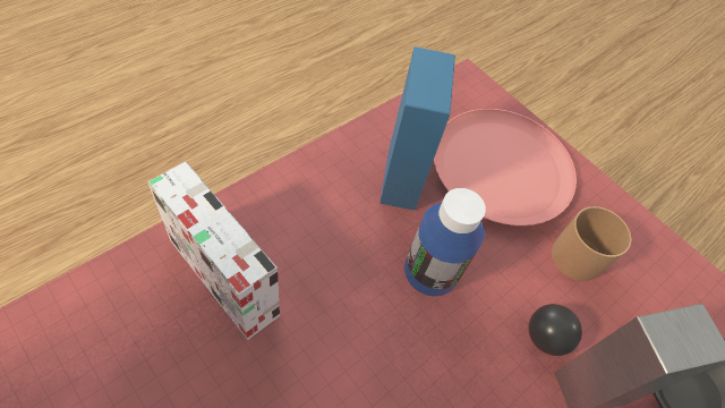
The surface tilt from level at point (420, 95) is 0°.
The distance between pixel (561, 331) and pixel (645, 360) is 8.4 cm.
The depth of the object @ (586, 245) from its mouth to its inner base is 4.5 cm.
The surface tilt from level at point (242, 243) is 0°.
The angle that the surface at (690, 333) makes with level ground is 0°.
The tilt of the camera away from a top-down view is 34°.
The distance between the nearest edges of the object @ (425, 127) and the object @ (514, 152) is 1.0 cm.
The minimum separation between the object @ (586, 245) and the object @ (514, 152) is 1.6 cm.
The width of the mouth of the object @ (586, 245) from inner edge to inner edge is 4.5 cm.
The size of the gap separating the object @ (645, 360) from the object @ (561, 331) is 0.8 cm.
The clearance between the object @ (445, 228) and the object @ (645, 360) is 10.0 cm.
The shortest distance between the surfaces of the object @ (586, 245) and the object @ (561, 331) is 4.4 cm.
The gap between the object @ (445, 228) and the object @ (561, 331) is 6.2 cm.
